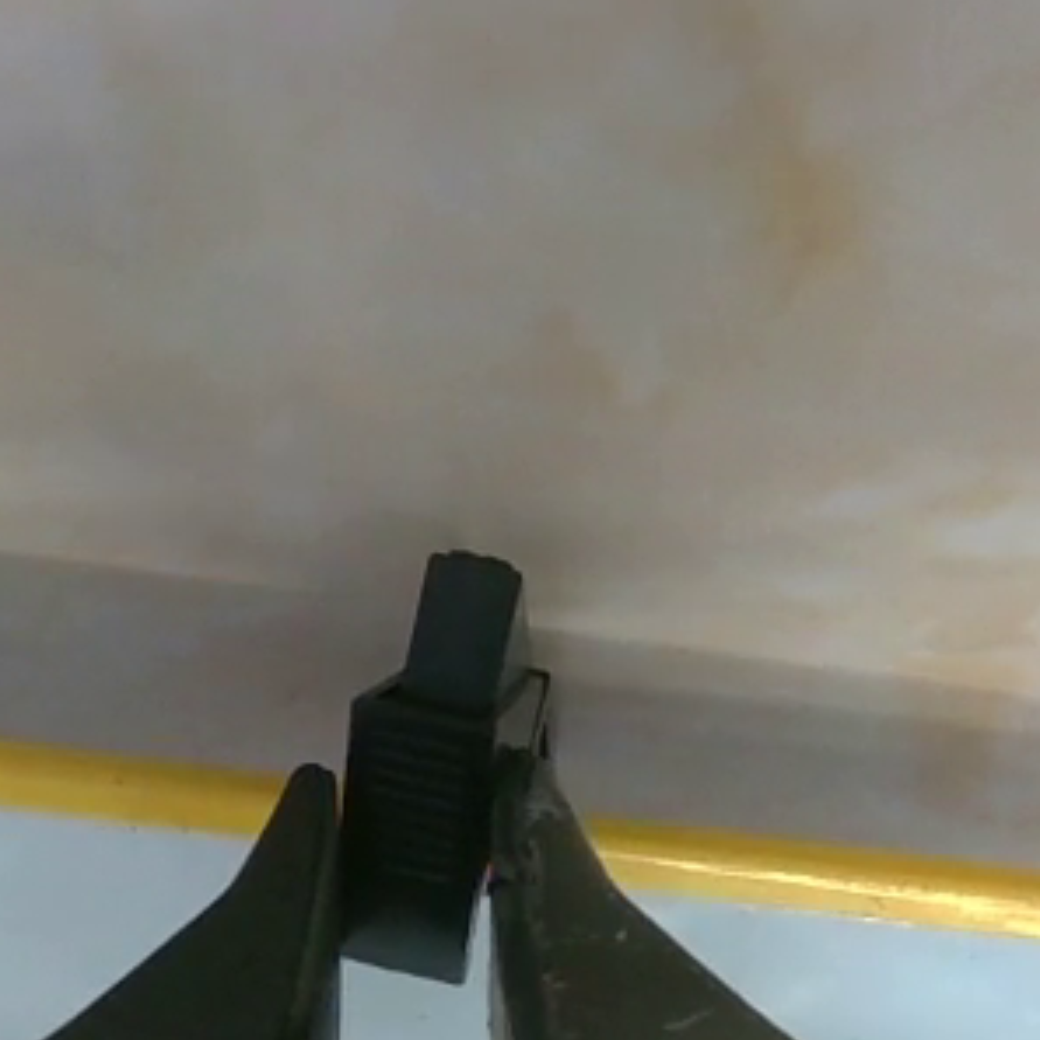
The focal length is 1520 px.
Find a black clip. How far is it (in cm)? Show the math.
Position in the image: (432, 726)
Edge pixels: (363, 956), (511, 571)
Span in pixels = sqrt((511 - 363)^2 + (956 - 571)^2) = 412 px
Physical span: about 3.9 cm
Distance = focal length * physical span / span in pixels = 1520 * 3.9 / 412 = 14.4 cm
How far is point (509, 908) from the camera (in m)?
0.108
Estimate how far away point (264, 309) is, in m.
0.118
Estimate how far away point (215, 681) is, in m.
0.196
